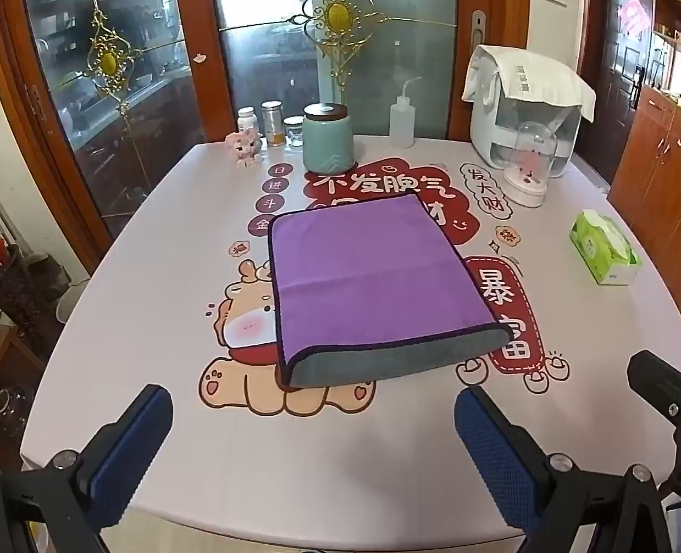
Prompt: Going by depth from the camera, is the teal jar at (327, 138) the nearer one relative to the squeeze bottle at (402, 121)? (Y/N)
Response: Y

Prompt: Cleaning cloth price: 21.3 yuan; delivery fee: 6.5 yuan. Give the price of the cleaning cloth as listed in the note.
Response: 21.3 yuan

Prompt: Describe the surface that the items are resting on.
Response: The items are on a table with a pale cover printed with a cartoon animal and red Chinese lettering.

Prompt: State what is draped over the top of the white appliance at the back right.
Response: A white cloth is draped over the top of the white appliance.

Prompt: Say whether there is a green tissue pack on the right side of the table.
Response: Yes, there is.

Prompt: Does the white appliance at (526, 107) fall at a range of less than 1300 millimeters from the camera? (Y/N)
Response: Y

